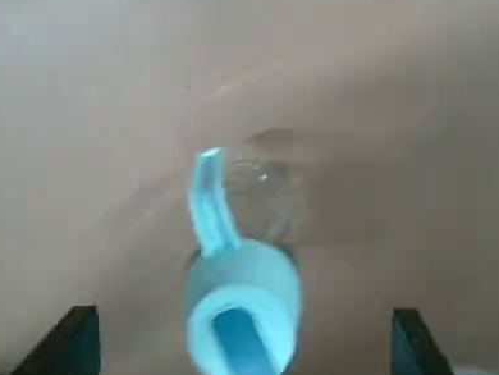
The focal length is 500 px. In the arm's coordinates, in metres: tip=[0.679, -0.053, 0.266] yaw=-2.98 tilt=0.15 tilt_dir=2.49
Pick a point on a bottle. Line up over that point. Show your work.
Bottle: at (242, 287)
Where the gripper would land: (237, 140)
Offset right in the picture ≈ -0.001 m
Offset up in the picture ≈ -0.035 m
Picture right, in the arm's axes = (cos(yaw), sin(yaw)) = (cos(-2.98), sin(-2.98)) = (-0.987, -0.161)
Picture up, in the arm's axes = (-sin(yaw), cos(yaw)) = (0.161, -0.987)
Move = offset right * picture right + offset up * picture up = -0.001 * (-0.987, -0.161) + (-0.035) * (0.161, -0.987) = (-0.005, 0.035) m
Goal = tip + move = (0.679, -0.053) + (-0.005, 0.035) = (0.674, -0.018) m
Length of the move = sqrt((-0.005)^2 + 0.035^2) = 0.035 m
Lined up to begin with (within 0.02 m)? 0.035 >= 0.02, so no
